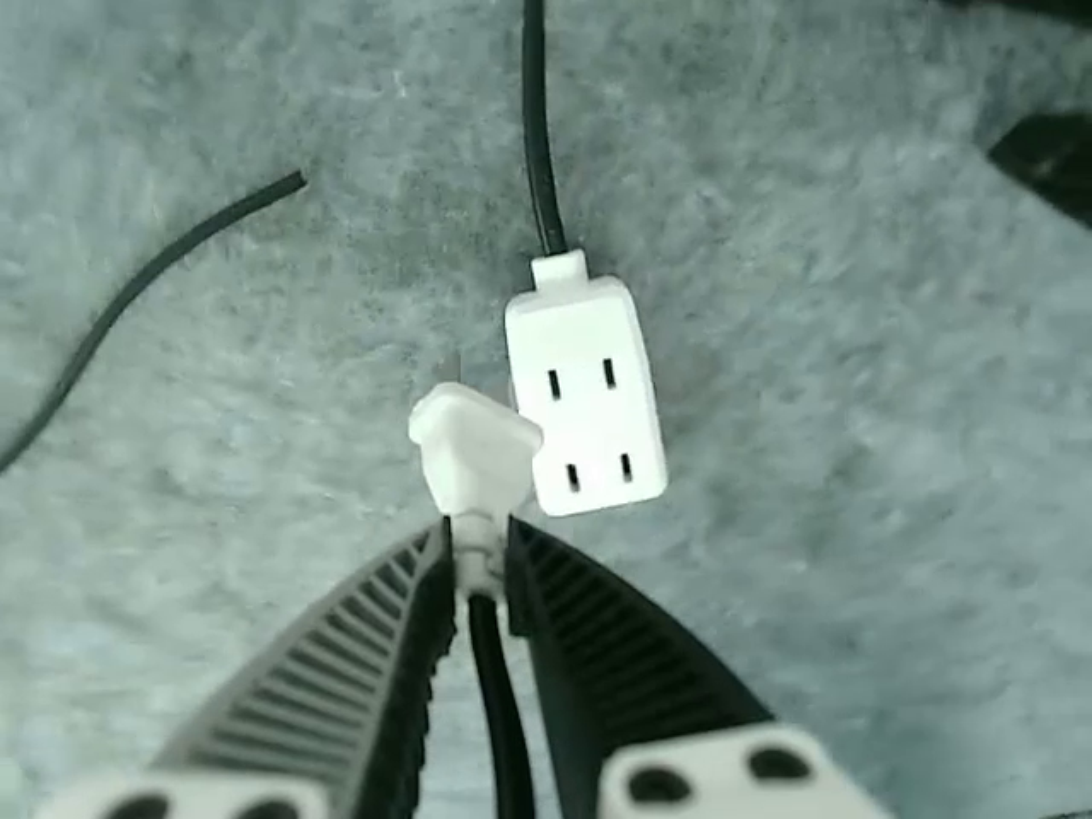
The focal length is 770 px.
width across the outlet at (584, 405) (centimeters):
3.0
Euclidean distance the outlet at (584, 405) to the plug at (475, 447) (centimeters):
3.8
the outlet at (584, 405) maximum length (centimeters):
5.7
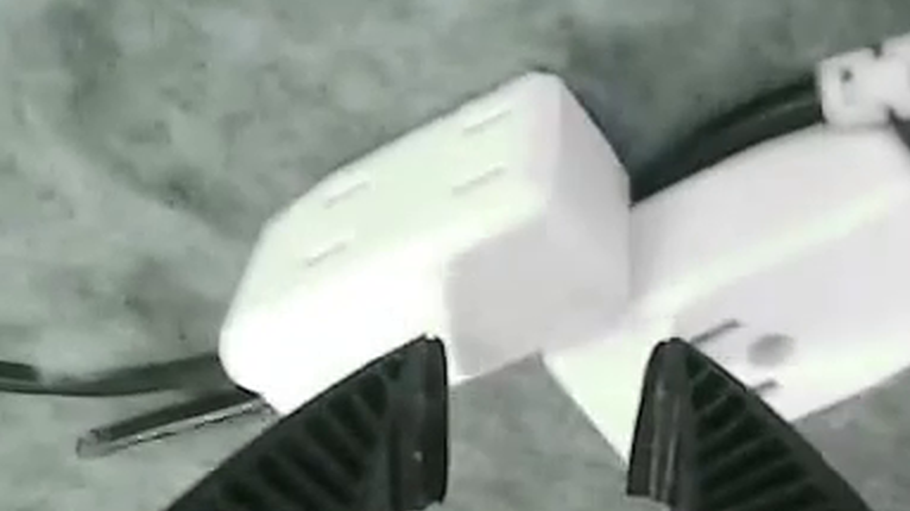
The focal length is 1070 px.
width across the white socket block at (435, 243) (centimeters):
3.4
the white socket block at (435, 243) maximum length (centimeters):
6.0
